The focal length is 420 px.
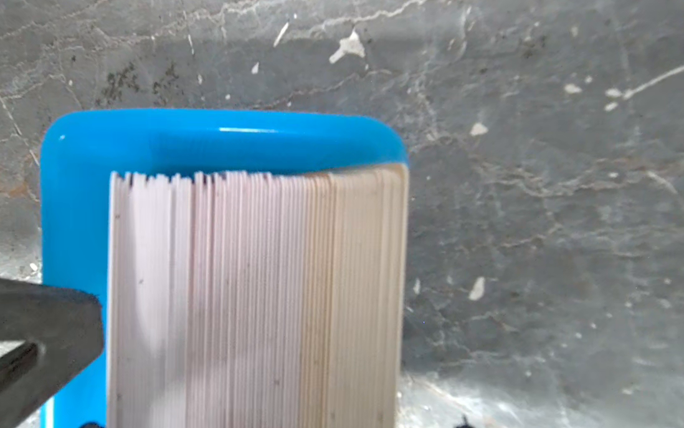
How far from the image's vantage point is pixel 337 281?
8.6 centimetres

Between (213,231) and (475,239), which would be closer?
(213,231)

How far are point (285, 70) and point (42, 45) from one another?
0.094m

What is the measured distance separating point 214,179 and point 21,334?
54 millimetres

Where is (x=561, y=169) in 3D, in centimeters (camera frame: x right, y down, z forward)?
(6.3, -1.2, 13.2)

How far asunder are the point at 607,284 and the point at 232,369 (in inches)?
4.32

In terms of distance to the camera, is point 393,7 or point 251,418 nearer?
point 251,418

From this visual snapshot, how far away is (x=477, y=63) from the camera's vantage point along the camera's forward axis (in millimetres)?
132

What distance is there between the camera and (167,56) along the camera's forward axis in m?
0.139

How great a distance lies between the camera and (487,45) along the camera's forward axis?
0.131 metres

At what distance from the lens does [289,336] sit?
0.087 meters

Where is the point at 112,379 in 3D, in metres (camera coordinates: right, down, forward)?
(-0.051, 0.034, 0.086)

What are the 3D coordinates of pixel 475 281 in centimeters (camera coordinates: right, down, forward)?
(4.0, 1.9, 13.6)

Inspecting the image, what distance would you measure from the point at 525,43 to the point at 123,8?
0.133 m

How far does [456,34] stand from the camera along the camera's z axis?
132 mm

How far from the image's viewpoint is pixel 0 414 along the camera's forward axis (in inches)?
3.26

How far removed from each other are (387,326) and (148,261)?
0.051m

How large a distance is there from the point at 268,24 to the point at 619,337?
0.138 metres

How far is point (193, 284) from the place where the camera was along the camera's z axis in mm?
87

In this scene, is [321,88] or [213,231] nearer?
[213,231]

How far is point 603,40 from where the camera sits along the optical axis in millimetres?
129
